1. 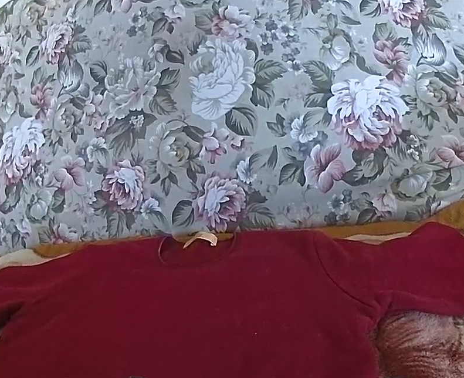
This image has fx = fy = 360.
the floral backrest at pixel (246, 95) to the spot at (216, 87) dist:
0.050 m.
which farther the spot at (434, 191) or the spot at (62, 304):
The spot at (434, 191).
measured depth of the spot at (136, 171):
0.554 m.
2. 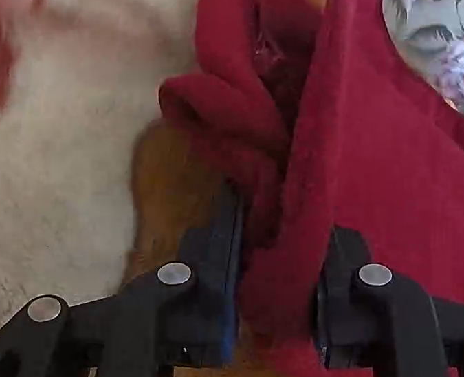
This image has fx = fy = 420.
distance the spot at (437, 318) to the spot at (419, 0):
0.335 m.
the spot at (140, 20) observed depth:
0.194 m.
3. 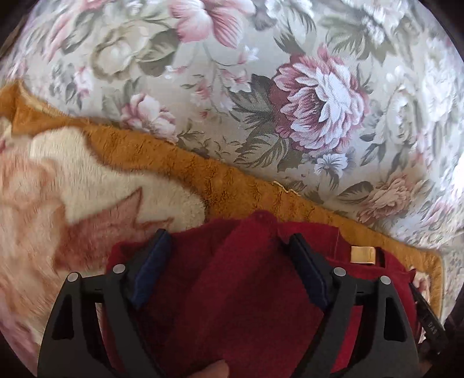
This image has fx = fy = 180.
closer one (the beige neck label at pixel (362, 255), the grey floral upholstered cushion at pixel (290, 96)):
The grey floral upholstered cushion.
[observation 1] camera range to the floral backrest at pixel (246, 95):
0.550 m.
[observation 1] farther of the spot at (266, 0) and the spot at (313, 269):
The spot at (266, 0).
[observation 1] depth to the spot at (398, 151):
0.488 m.
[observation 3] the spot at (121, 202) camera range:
0.110 m.
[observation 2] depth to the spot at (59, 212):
0.133 m.
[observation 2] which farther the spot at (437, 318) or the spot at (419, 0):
The spot at (419, 0).
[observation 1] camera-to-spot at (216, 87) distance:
0.560 m.
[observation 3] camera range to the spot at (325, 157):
0.139 m.
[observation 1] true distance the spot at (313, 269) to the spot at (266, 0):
0.446 m.
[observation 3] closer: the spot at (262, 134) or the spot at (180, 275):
The spot at (180, 275).
